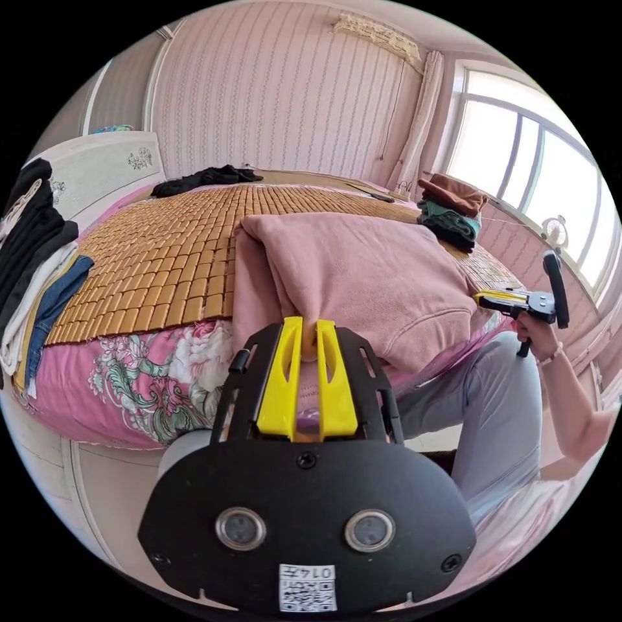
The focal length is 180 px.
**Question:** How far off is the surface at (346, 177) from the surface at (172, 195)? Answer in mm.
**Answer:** 1942 mm

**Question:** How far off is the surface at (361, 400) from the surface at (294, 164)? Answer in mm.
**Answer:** 2255 mm

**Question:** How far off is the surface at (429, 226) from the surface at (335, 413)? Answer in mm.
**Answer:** 871 mm

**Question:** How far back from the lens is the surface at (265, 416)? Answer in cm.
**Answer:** 6 cm

